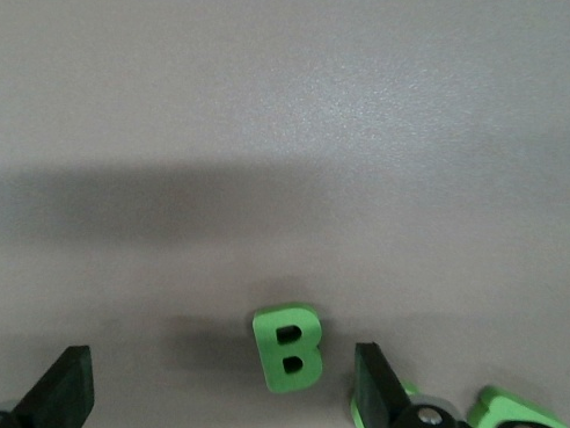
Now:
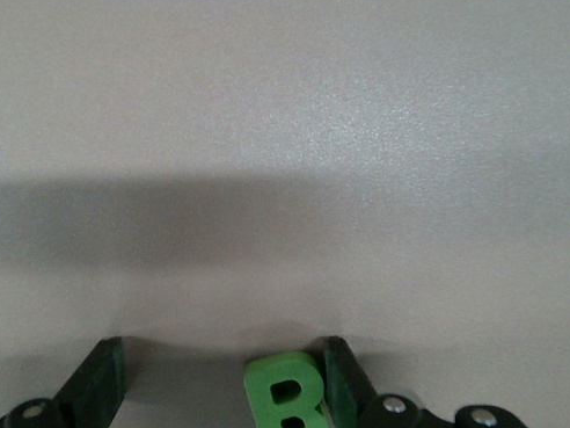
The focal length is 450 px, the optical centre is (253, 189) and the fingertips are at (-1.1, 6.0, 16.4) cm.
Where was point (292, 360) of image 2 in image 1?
[294, 308]
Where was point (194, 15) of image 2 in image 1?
[198, 10]
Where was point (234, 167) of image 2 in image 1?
[236, 144]
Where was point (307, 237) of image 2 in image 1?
[301, 203]
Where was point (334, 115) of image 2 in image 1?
[323, 97]
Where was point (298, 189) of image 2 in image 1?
[292, 162]
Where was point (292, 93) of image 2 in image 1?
[286, 78]
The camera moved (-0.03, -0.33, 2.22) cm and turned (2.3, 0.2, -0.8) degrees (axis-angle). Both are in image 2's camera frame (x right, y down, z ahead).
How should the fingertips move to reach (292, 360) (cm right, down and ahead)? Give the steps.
In image 1: (294, 308)
Lens distortion: small
Corrected for the turn = (294, 308) rotated by (-2.3, -0.2, 0.8) degrees = (291, 328)
Shift in y = 328 − 360 = -32 px
Pixels from centre = 328 − 189 = 139 px
Depth = (focal length × move down − pixels from centre × move ahead) / shift = (450 × (-0.33) − 139 × 2.22) / (-32) = (-148.5 − 308.58) / (-32) = -457.08 / (-32) = 14.3 cm
Right of the camera = (x − centre x) × depth / focal length = (292 − 253) × 14.3 / 450 = 1.2 cm
Down from the camera = (y − centre y) × depth / focal length = (360 − 189) × 14.3 / 450 = 5.4 cm
Offset = (right, down, depth) − fingertips = (1.2, 5.4, 14.3) − (-1.1, 6.0, 16.4) = (2.3, -0.6, -2.1) cm
Is that point where the fingertips would close? maybe
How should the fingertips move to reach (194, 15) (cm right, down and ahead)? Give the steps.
In image 1: (198, 10)
Lens distortion: small
Corrected for the turn = (198, 10) rotated by (-2.3, -0.2, 0.8) degrees = (200, 30)
Shift in y = 30 − 15 = 15 px
Pixels from centre = 30 − 189 = -159 px
Depth = (focal length × move down − pixels from centre × move ahead) / shift = (450 × (-0.33) − (-159) × 2.22) / 15 = (-148.5 − (-352.98)) / 15 = 204.48 / 15 = 13.6 cm
Right of the camera = (x − centre x) × depth / focal length = (194 − 253) × 13.6 / 450 = -1.8 cm
Down from the camera = (y − centre y) × depth / focal length = (15 − 189) × 13.6 / 450 = -5.3 cm
Offset = (right, down, depth) − fingertips = (-1.8, -5.3, 13.6) − (-1.1, 6.0, 16.4) = (-0.7, -11.3, -2.8) cm
Is that point where the fingertips would close? no
